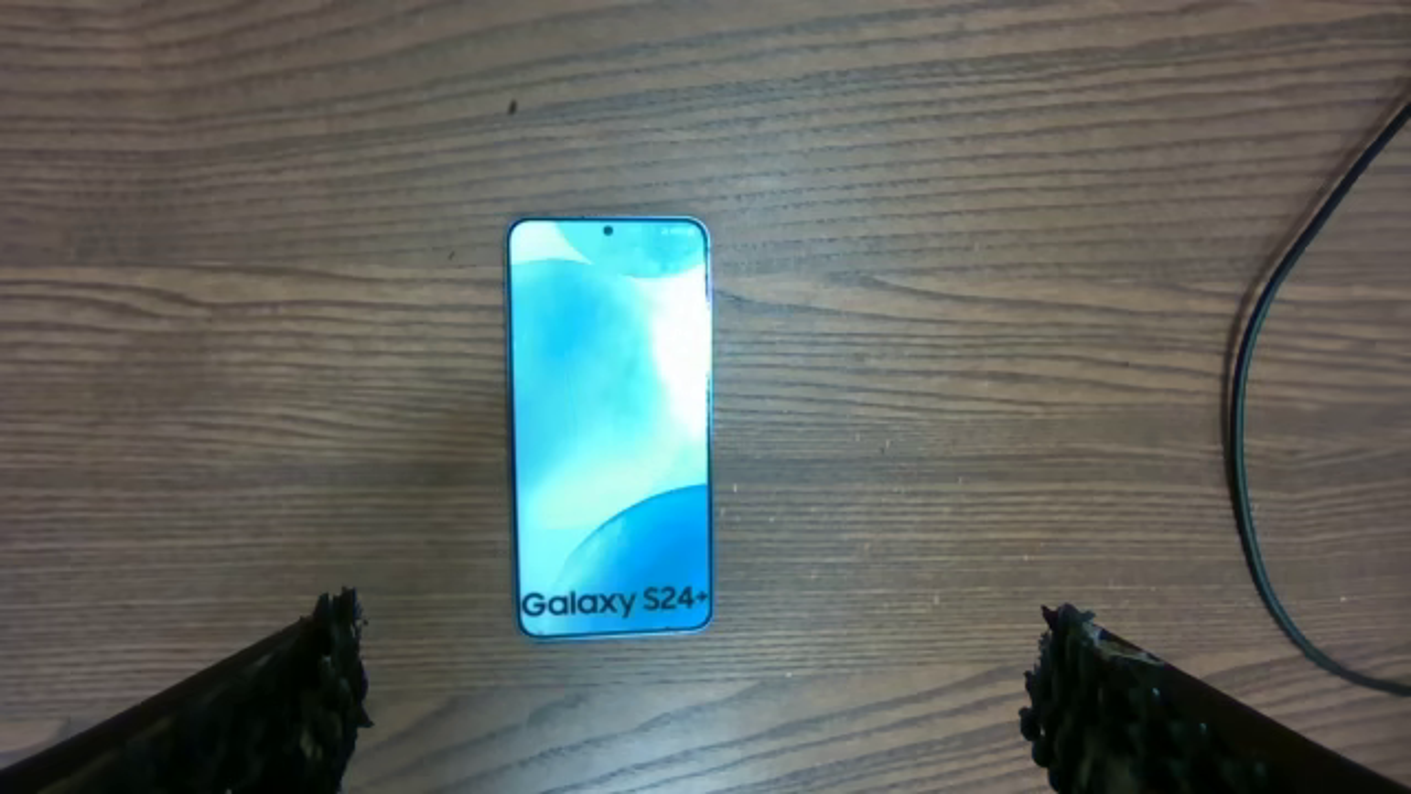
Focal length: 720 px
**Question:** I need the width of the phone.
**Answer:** Edge to edge, the phone spans 7.5 centimeters.

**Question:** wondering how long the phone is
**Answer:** The length of the phone is about 15.6 centimeters.

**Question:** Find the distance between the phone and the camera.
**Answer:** The z-distance from the camera to the phone is 26.6 centimeters.

